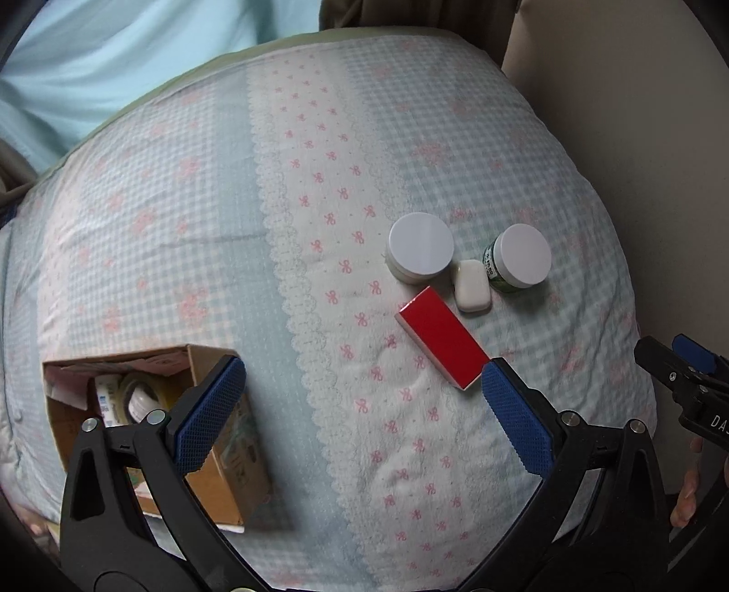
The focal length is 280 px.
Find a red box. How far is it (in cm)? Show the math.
Position in the image: (441, 344)
Opposite edges: (426, 355), (463, 325)
Apparent size = √((463 − 426)² + (355 − 325)²) = 48 px
Physical size ≈ 4.7 cm
Depth = focal length × physical size / apparent size = 280 × 4.7 / 48 = 27.4 cm
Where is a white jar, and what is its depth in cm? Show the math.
Position in the image: (420, 248)
Opposite edges: (386, 243), (453, 255)
Apparent size = √((453 − 386)² + (255 − 243)²) = 68 px
Physical size ≈ 7.0 cm
Depth = focal length × physical size / apparent size = 280 × 7.0 / 68 = 28.8 cm
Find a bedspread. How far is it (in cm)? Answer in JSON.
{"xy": [319, 182], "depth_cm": 33.9}
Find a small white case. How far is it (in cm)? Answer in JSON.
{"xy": [473, 286], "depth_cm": 29.5}
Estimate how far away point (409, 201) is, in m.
0.336
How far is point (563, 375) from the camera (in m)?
0.275
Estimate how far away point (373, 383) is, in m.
0.286
